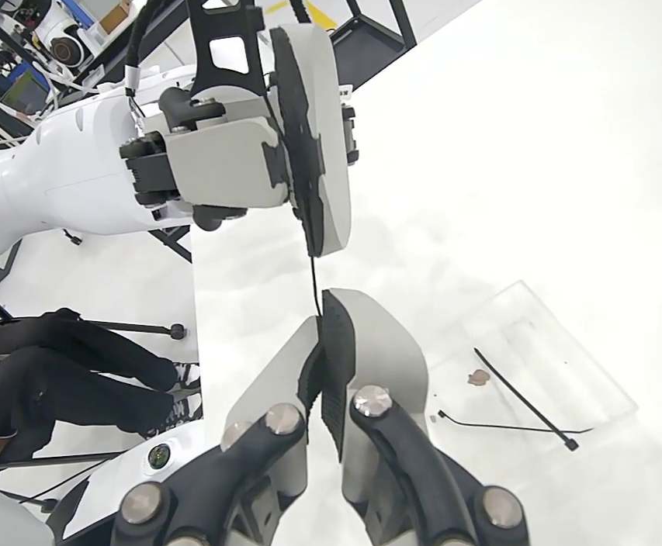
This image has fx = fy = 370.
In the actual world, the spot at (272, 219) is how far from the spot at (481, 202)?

23 cm.

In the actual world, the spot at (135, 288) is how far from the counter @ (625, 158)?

146 cm.

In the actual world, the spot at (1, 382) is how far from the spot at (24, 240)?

188 cm.

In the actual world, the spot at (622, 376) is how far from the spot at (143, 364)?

93 cm.

